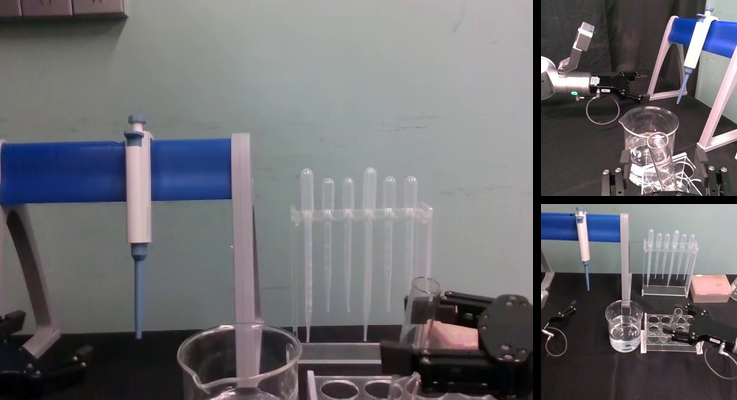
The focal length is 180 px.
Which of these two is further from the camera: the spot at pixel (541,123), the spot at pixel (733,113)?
the spot at pixel (733,113)

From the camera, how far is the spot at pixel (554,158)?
about 14.6 inches

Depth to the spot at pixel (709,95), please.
about 38.0 inches

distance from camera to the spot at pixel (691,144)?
about 16.8 inches

